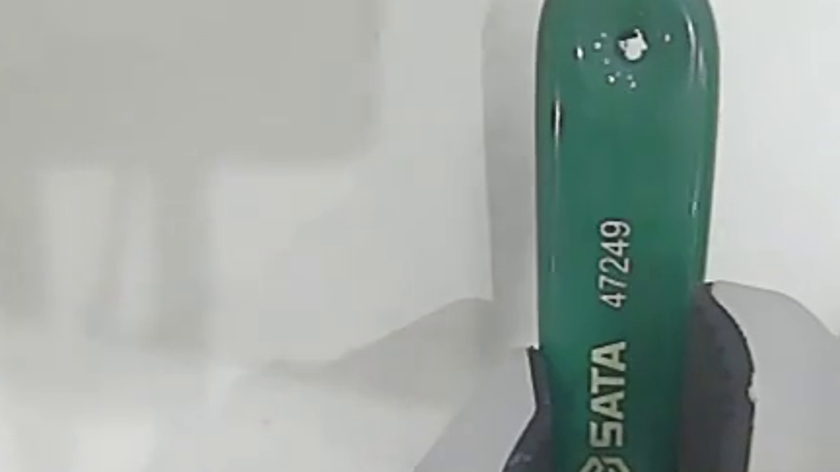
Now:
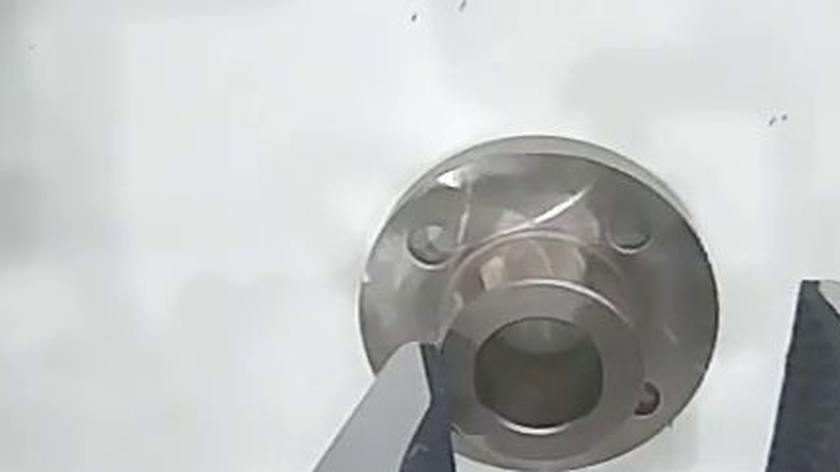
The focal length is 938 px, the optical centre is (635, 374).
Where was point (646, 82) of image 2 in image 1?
out of view
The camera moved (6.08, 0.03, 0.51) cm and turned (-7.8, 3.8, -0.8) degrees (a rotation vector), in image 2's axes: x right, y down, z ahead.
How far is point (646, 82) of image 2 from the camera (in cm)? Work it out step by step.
Same point in image 1: out of view, so can't triangulate
Depth by eye ≈ 13.6 cm
